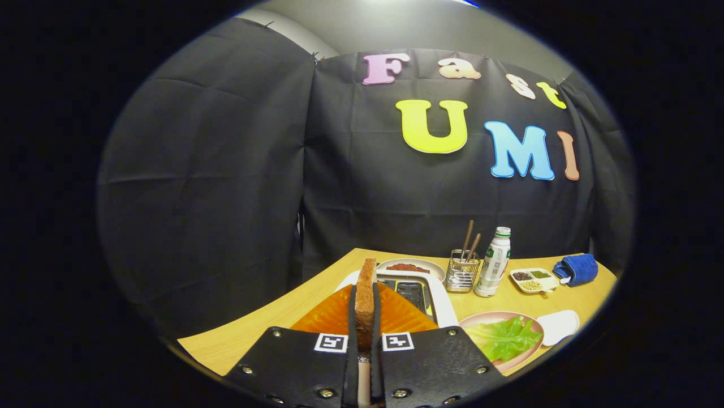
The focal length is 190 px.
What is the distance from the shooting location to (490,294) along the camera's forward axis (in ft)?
1.178

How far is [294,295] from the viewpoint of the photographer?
0.406 metres

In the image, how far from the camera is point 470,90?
631 mm

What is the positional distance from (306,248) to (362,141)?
26.63 inches

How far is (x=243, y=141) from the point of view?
546 mm

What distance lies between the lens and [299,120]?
80.9cm

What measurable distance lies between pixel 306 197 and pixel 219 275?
603 millimetres

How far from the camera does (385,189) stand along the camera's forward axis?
2.585ft

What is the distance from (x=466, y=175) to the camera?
0.691 m

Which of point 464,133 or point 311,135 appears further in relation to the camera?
point 311,135

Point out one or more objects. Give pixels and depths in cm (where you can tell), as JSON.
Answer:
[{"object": "pink plate", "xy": [523, 358]}, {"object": "toaster", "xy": [418, 292]}, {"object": "cutlery holder", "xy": [462, 271], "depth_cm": 42.4}, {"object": "leafy greens", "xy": [505, 337]}, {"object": "orange plate", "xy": [328, 318], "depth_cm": 8.7}]

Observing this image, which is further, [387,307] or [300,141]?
[300,141]

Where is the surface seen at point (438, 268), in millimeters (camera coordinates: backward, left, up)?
(-537, -227, -211)

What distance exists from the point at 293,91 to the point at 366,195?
29.51 inches

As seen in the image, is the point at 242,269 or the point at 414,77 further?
the point at 414,77

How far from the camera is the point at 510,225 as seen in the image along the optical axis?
64.1cm

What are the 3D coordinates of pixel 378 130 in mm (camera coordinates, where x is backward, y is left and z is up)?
(-778, -51, 425)

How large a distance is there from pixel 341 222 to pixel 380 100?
726mm
